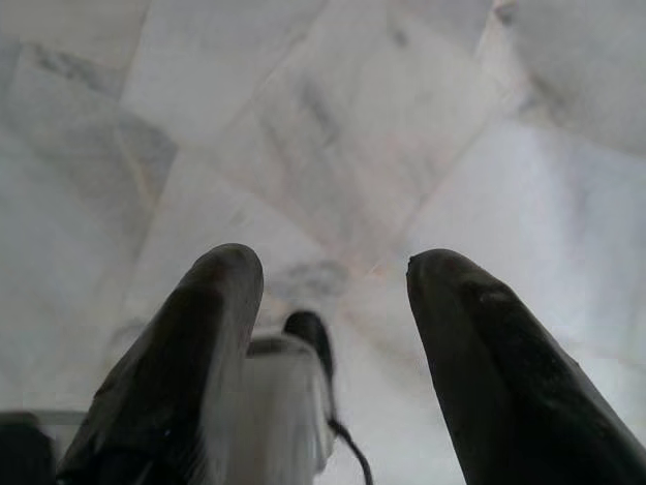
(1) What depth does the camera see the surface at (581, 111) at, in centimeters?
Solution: 61.8 cm
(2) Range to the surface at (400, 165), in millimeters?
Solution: 638 mm
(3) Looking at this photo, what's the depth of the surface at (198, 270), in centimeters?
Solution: 8.0 cm
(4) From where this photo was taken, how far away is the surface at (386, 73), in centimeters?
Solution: 64.0 cm
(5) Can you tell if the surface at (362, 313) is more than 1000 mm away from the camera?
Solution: nope
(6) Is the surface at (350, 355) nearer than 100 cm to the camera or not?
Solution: yep
